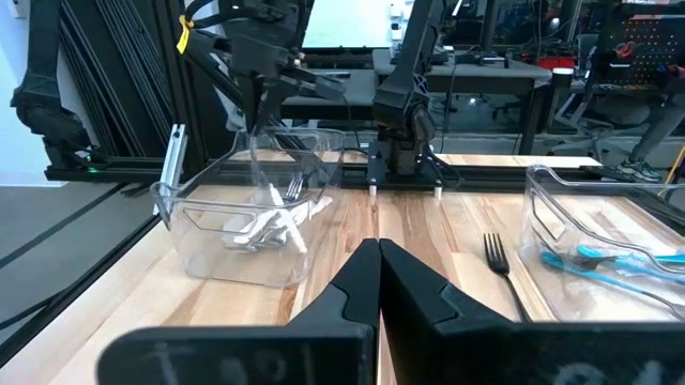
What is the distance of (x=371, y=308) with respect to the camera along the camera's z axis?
6.3 cm

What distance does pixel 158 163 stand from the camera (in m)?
0.654

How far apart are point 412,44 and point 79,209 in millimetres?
2559

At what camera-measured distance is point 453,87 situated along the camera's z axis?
92.6cm

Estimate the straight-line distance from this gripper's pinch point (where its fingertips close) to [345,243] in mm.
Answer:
345

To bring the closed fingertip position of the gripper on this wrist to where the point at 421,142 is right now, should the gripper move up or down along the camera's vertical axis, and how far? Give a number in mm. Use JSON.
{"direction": "up", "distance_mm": 99}

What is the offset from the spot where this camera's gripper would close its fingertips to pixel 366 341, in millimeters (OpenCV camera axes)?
(-9, -3, -74)

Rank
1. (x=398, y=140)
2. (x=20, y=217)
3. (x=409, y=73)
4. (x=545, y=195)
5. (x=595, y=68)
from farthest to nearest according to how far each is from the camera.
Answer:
(x=20, y=217) > (x=595, y=68) > (x=398, y=140) > (x=409, y=73) > (x=545, y=195)

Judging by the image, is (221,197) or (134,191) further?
(134,191)

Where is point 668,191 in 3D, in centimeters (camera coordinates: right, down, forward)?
(46.4, -0.1, 50.0)

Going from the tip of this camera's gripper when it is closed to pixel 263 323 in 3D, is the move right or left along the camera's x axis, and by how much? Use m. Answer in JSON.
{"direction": "left", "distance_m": 0.092}

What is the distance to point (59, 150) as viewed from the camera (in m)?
0.595

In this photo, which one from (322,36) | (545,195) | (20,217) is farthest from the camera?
(322,36)

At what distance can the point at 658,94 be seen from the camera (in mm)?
1889

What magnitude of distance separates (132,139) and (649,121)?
3.501 metres

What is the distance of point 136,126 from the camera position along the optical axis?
2448 millimetres

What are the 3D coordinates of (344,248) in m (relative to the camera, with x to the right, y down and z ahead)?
(-0.006, 0.071, 0.441)

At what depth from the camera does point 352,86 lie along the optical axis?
3.752 ft

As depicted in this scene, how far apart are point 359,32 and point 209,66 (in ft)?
8.550

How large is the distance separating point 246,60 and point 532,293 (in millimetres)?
389

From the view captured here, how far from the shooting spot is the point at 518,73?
2.962 ft

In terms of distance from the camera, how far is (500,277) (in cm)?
39.0

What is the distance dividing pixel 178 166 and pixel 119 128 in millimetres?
2257

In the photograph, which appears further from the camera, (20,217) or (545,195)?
(20,217)

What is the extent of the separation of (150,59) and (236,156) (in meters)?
2.468

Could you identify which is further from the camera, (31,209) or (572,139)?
(572,139)

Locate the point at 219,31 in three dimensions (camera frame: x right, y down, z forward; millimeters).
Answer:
(-144, -180, 385)
